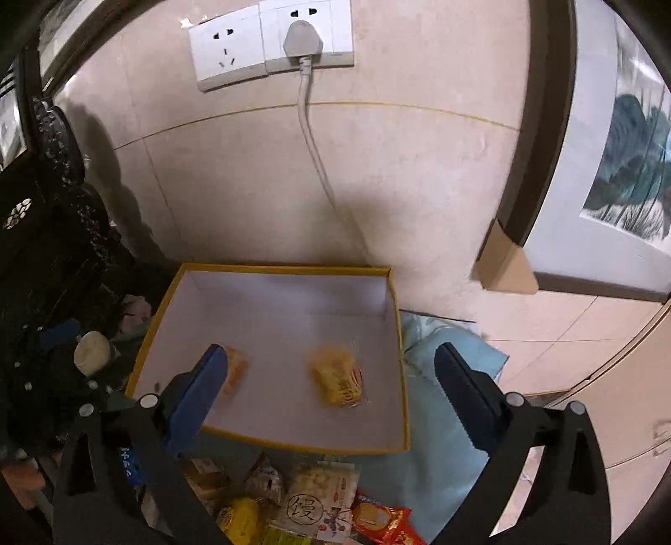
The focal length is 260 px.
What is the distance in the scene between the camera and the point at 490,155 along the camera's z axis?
21.1cm

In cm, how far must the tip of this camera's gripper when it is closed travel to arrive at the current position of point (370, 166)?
20.0

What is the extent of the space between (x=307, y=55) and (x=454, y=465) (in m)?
0.49

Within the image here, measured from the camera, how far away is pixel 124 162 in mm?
289

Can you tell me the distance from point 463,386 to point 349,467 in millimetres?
275

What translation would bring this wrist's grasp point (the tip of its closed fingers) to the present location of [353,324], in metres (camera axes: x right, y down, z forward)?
(0.032, 0.043, 0.272)

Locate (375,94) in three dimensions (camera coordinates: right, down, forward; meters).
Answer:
(0.040, -0.168, 0.197)

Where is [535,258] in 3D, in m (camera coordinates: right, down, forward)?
(0.252, -0.020, 0.247)

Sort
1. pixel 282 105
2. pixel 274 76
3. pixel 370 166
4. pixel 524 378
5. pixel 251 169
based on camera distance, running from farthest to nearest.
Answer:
pixel 524 378, pixel 251 169, pixel 370 166, pixel 282 105, pixel 274 76

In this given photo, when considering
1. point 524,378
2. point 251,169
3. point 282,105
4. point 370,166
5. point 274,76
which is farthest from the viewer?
point 524,378

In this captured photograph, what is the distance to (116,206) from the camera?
36.5 cm

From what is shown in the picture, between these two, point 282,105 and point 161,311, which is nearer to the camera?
point 282,105

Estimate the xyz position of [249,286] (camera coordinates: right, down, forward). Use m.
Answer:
(-0.127, 0.018, 0.381)

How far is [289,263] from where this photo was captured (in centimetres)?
39.2

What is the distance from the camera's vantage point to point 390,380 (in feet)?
0.96

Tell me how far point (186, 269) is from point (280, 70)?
31.8cm

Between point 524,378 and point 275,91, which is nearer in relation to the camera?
point 275,91

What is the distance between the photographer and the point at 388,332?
0.34 meters

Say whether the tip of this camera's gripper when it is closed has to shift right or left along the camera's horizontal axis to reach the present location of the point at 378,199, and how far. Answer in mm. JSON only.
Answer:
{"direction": "right", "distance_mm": 51}

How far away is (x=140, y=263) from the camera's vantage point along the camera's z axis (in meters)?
0.37

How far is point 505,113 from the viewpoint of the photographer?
0.17 metres

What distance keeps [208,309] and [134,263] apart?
163mm

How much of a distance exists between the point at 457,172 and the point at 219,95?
0.892 ft

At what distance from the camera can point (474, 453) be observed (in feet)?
0.83

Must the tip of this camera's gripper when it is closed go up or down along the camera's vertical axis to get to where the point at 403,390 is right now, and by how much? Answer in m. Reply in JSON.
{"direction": "down", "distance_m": 0.076}

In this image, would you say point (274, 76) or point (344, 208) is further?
point (344, 208)

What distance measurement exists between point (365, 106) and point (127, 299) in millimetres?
561
